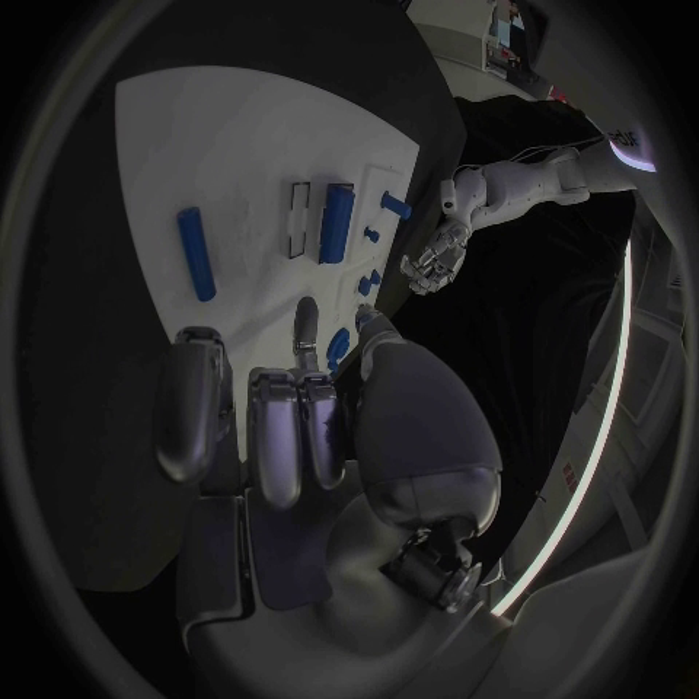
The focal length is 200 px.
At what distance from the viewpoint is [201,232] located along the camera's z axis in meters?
0.091

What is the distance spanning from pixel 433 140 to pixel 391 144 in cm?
18.6

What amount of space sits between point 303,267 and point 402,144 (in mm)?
215

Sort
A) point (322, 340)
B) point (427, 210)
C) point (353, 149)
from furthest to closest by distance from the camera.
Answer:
point (427, 210) > point (322, 340) > point (353, 149)

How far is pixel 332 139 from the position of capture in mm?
140

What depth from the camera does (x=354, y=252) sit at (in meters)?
0.269

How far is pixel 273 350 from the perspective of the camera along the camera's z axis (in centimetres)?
21.2

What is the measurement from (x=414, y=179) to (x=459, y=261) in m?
0.155

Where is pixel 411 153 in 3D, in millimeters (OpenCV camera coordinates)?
(110, -259, 251)

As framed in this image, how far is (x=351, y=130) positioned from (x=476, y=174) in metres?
0.322

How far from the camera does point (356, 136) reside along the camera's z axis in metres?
0.156

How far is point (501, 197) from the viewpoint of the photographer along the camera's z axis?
0.901 feet

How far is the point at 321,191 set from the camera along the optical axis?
0.492 ft

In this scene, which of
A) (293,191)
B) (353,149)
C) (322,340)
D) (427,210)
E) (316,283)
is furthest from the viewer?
(427,210)

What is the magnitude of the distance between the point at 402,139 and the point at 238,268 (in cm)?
26.7

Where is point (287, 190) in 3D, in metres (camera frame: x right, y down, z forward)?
(-0.047, -0.105, 0.137)

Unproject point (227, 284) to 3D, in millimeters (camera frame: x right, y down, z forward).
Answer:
(-94, -41, 138)

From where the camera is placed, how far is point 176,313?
0.110 m

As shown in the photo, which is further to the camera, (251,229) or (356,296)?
(356,296)

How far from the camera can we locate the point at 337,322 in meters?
0.342

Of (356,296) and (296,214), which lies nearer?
(296,214)

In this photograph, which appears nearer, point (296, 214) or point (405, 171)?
point (296, 214)
